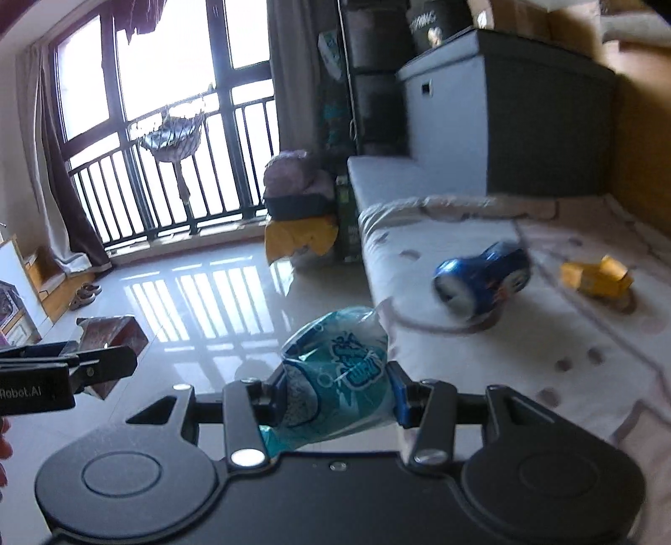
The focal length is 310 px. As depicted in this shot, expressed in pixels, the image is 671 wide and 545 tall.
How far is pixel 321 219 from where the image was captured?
4.548 feet

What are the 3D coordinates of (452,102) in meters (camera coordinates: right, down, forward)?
(0.241, -0.419, 0.568)

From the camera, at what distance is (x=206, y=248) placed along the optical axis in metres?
2.01

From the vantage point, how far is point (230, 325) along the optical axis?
1.25 metres

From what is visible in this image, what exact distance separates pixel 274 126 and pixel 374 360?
1921mm

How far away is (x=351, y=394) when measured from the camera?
11.7 centimetres

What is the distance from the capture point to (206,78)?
1.49 m

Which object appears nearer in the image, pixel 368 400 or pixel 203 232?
pixel 368 400

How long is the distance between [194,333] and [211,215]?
107.6cm

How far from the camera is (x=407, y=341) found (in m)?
0.28

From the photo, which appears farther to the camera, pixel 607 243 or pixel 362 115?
pixel 362 115

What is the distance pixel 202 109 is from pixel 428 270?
4.909 feet

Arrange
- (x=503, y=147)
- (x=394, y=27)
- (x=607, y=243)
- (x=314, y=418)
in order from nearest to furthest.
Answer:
(x=314, y=418) → (x=607, y=243) → (x=503, y=147) → (x=394, y=27)

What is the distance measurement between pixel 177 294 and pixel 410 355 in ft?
5.21

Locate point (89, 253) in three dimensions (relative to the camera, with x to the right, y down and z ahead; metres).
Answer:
(-1.989, -0.293, 1.825)

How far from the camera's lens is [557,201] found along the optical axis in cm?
50.3

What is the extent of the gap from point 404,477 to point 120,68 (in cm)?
258.7

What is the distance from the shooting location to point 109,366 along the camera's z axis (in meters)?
0.14

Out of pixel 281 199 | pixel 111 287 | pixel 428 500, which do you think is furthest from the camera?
pixel 111 287

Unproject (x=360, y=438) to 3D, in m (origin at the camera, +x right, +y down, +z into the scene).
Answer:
(0.043, 0.386, 0.755)

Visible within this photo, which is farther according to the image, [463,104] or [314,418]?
[463,104]

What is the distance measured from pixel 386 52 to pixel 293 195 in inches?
29.32

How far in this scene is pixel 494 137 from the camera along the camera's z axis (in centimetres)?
46.3
